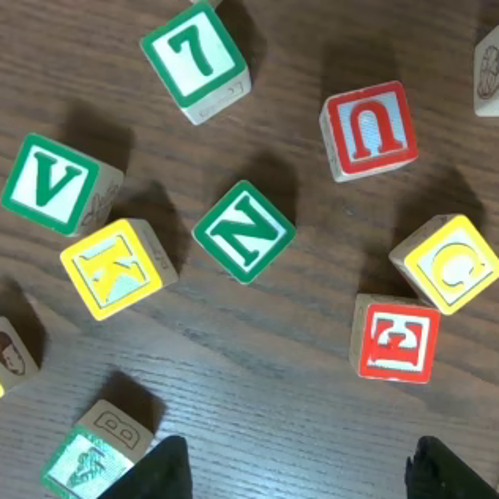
> What's the grasp width for the green-framed cube at (245, 231)?
Measured across, the green-framed cube at (245, 231) comes to 29 mm.
> What depth would a depth sensor at the camera report for the green-framed cube at (245, 231)?
Along the camera's viewing axis, the green-framed cube at (245, 231) is 194 mm out.
